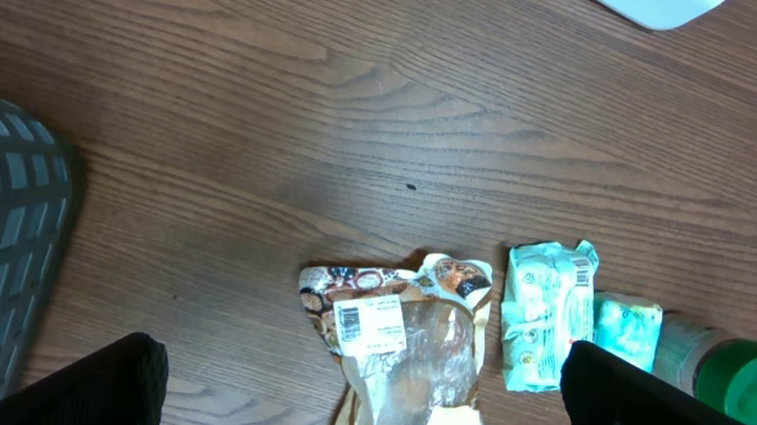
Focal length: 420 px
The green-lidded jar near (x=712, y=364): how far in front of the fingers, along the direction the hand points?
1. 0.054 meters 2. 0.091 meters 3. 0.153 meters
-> 3. 0.153 meters
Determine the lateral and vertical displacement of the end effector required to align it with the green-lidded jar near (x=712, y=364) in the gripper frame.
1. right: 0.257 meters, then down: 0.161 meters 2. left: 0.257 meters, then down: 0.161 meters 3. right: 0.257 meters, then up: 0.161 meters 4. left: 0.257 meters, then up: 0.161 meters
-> 1. right: 0.257 meters, then down: 0.161 meters
